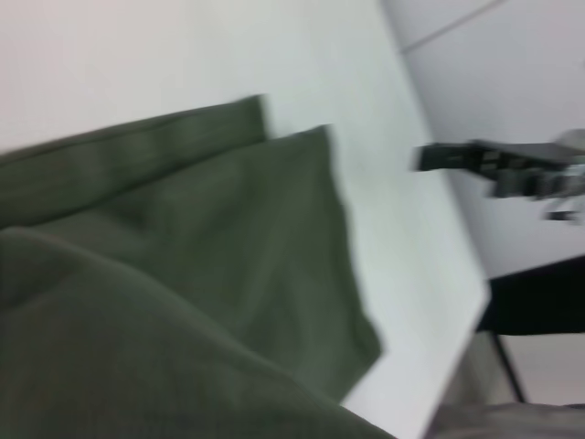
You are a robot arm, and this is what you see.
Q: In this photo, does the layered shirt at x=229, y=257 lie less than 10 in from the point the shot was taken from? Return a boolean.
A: False
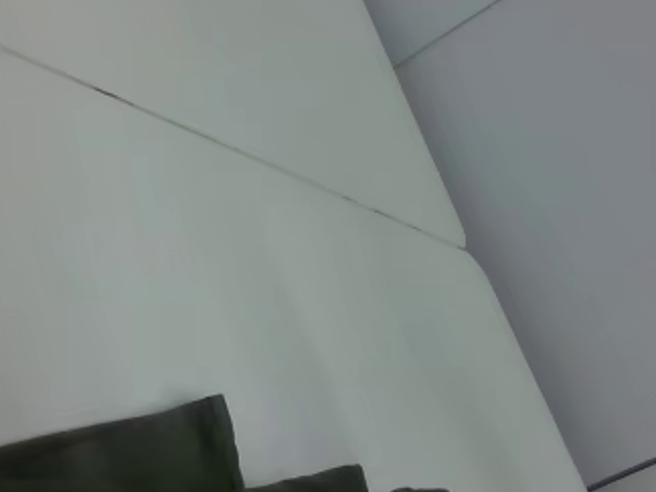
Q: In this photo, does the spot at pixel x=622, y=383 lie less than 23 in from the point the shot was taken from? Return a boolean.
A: False
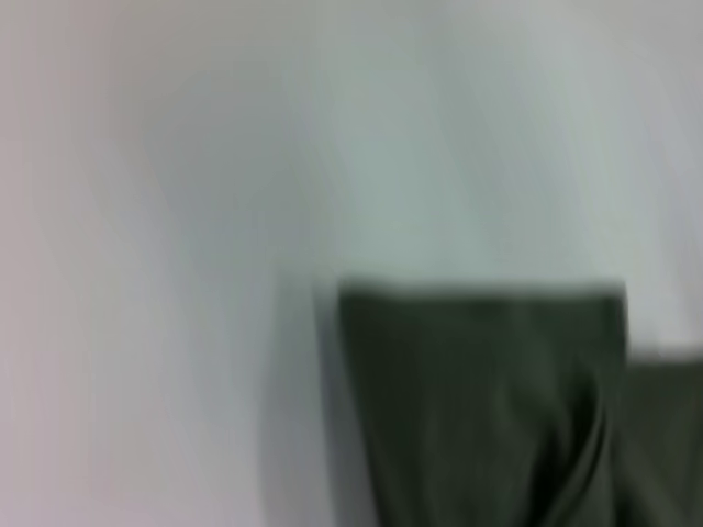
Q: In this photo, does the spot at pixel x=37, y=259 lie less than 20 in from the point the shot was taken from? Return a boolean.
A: True
